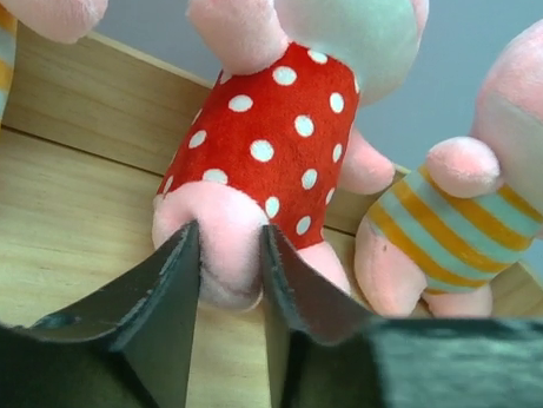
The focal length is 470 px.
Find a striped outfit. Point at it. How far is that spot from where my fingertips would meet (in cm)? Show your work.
Where the fingertips would meet: pixel (232, 231), depth ~ 14.9 cm
Striped outfit: pixel (461, 241), depth ~ 23.0 cm
Forward = object depth - fingertip depth = 23.0 - 14.9 = 8.1 cm
Right of the fingertips ~ 11.1 cm
Down from the fingertips ~ 1.4 cm
Total distance = sqrt(forward**2 + right**2 + down**2) = sqrt(8.1**2 + 11.1**2 + 1.4**2) = 13.8 cm
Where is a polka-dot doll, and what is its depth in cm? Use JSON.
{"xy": [312, 17], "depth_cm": 17.0}
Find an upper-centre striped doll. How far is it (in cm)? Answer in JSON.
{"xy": [540, 168], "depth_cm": 20.0}
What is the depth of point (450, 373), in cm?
3.1
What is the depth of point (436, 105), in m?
0.42
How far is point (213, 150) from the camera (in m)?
0.15
